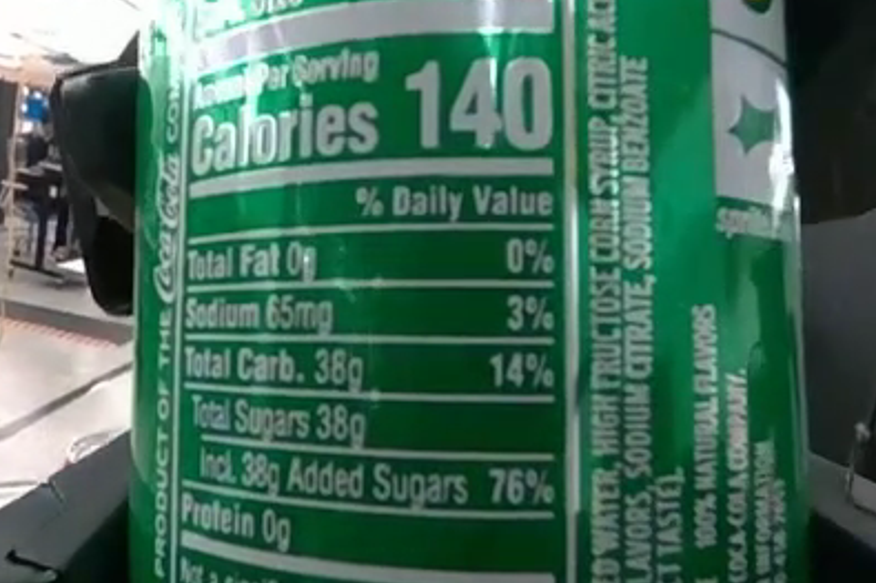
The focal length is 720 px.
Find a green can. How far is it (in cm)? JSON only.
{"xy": [469, 502], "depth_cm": 5.6}
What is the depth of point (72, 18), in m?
5.057
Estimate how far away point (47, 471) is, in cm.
270.4
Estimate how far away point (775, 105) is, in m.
0.061
